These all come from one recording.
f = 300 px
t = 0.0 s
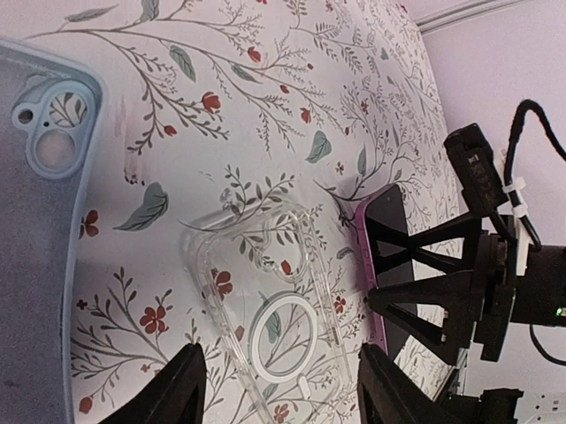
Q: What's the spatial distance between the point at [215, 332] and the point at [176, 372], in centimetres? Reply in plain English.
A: Close to 6.6 centimetres.
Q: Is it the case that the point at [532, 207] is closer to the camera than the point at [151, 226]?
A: No.
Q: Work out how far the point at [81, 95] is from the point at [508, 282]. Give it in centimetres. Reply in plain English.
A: About 23.4 centimetres.
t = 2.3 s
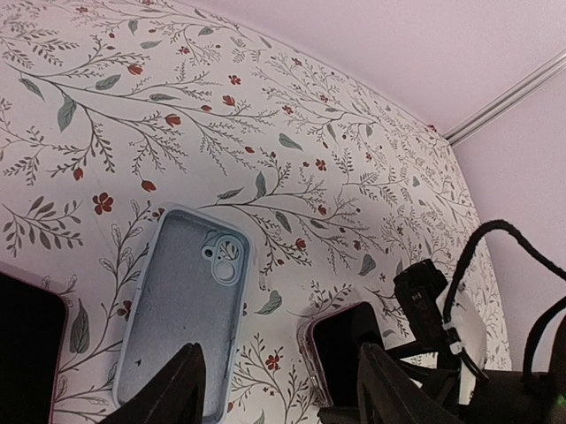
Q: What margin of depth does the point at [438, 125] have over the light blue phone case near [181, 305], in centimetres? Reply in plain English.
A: Approximately 49.2 centimetres.
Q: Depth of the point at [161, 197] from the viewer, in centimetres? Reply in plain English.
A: It's about 22.1 centimetres away.
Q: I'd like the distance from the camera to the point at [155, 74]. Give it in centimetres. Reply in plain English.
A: I'd estimate 26.7 centimetres.
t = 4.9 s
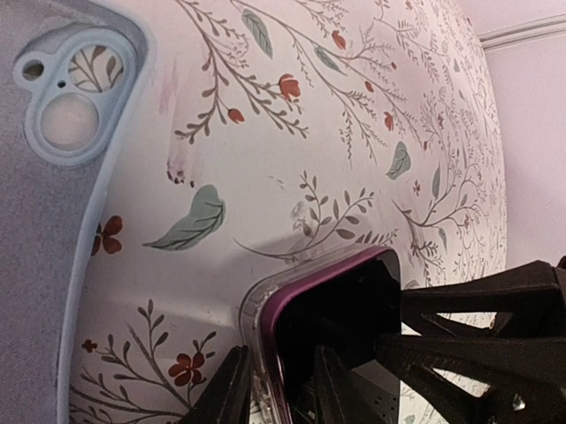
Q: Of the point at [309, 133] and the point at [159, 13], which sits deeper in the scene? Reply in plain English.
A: The point at [309, 133], I'd say.
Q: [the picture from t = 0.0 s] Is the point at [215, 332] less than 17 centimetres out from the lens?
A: Yes.
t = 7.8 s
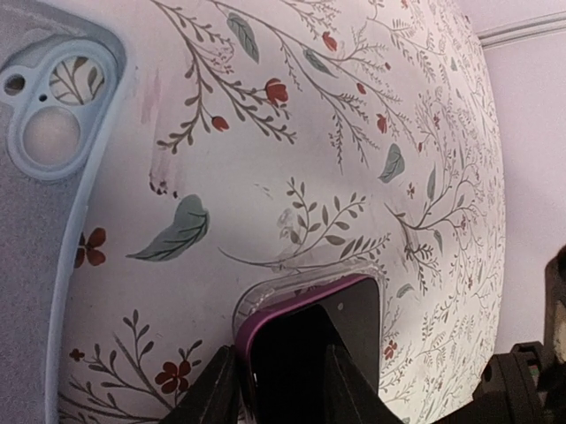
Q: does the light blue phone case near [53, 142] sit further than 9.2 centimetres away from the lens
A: No.
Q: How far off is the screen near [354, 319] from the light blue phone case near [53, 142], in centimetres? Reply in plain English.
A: 11.8 centimetres
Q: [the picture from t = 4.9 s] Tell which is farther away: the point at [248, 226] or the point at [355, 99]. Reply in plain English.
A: Probably the point at [355, 99].
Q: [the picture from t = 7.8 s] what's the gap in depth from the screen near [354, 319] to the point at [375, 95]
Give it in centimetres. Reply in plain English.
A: Estimated 4.9 centimetres.
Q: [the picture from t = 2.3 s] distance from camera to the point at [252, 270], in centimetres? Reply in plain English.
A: The depth is 23.8 centimetres.
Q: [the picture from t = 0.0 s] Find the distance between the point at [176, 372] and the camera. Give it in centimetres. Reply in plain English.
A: About 7.2 centimetres.
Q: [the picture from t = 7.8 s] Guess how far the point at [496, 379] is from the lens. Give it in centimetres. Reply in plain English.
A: It's about 8.7 centimetres away.
